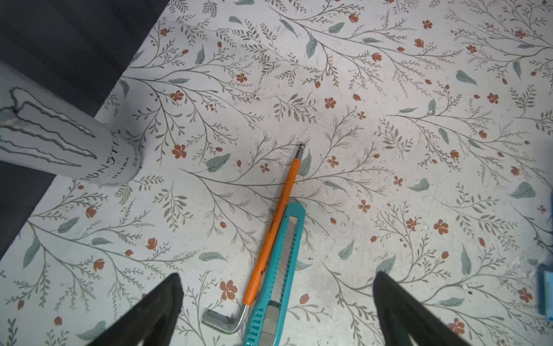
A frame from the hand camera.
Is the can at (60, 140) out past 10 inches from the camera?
No

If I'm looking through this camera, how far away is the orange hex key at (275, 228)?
8.5 inches

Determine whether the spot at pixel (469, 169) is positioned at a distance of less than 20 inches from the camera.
Yes

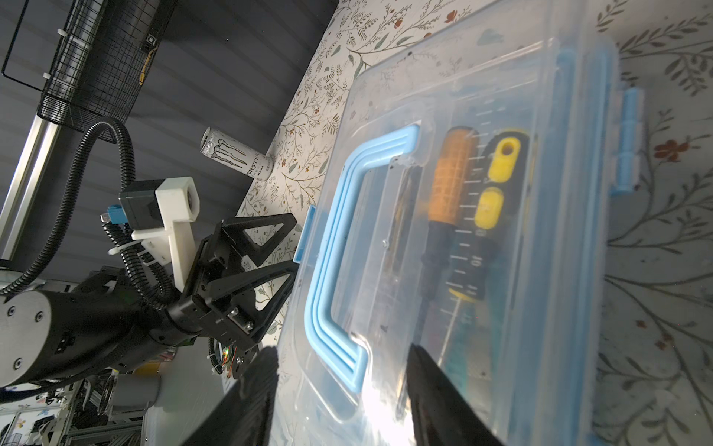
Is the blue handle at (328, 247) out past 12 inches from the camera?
No

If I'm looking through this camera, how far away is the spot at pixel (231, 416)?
2.4 inches

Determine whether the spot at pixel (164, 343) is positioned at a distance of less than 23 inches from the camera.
Yes

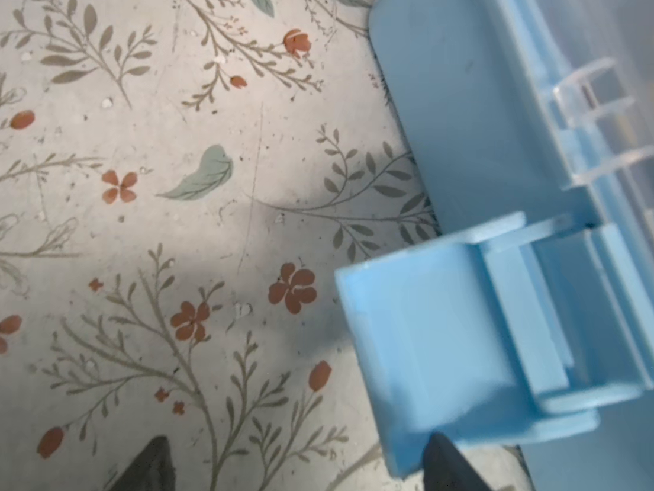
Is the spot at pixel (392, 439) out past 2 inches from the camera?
Yes

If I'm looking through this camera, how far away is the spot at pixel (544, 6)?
3.8 inches

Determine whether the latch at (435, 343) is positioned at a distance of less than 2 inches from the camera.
No

